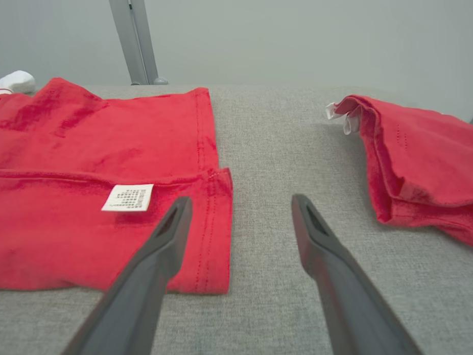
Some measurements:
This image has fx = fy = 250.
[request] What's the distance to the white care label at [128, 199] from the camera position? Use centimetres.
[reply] 16.5 centimetres.
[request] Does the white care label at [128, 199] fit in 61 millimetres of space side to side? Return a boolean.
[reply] True
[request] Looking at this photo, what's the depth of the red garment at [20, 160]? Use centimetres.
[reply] 21.3 centimetres.
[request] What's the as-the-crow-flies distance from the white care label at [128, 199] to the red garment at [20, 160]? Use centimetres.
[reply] 12.9 centimetres.
